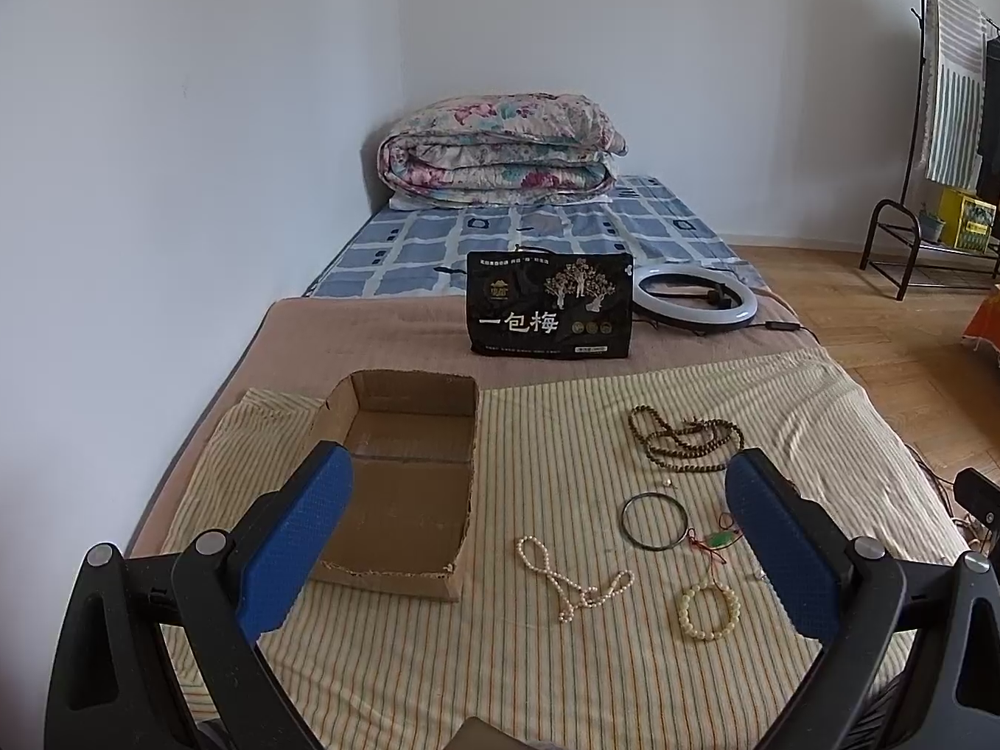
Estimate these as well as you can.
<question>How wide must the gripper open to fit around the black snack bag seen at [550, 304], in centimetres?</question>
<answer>15.3 cm</answer>
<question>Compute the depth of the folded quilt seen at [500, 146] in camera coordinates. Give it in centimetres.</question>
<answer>127.1 cm</answer>
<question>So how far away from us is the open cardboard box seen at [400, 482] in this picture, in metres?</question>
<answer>0.448 m</answer>
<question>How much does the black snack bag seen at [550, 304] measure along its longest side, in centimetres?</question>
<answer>23.8 cm</answer>
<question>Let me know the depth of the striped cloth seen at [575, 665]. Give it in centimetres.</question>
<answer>28.7 cm</answer>
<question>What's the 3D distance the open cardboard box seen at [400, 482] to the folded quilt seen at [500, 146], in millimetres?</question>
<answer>1069 mm</answer>
